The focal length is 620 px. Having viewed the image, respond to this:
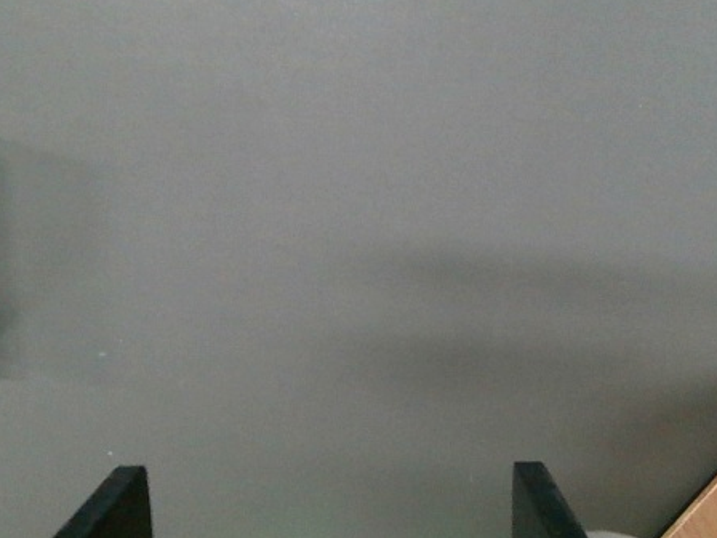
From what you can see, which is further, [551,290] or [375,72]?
[551,290]

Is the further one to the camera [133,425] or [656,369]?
[133,425]

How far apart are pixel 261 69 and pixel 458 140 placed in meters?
0.178

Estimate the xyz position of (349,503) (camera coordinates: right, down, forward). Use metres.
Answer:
(-0.009, 0.246, 0.649)

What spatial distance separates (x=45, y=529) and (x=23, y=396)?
0.161 m

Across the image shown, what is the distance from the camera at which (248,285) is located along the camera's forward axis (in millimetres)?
583

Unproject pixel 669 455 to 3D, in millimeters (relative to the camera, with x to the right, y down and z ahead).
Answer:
(314, 188, 614)

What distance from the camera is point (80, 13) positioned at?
0.521 metres

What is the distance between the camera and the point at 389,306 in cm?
58.3

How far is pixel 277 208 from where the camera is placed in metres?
0.561

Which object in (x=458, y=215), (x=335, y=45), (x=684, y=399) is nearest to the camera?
(x=335, y=45)

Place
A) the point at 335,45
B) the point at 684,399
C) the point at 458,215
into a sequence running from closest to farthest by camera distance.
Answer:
the point at 335,45, the point at 458,215, the point at 684,399

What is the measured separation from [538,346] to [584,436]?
111 mm

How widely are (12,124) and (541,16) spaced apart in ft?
1.523

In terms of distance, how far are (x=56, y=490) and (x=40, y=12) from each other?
47.4cm

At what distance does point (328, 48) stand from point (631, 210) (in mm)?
299

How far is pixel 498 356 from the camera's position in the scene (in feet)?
1.942

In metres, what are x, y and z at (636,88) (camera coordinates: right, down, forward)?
(0.234, -0.152, 0.516)

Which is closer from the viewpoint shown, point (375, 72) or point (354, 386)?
point (375, 72)

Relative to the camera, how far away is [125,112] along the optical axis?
54.3 cm

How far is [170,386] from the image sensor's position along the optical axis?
61.8 cm

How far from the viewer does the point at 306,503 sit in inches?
25.63

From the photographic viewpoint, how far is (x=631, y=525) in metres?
0.641
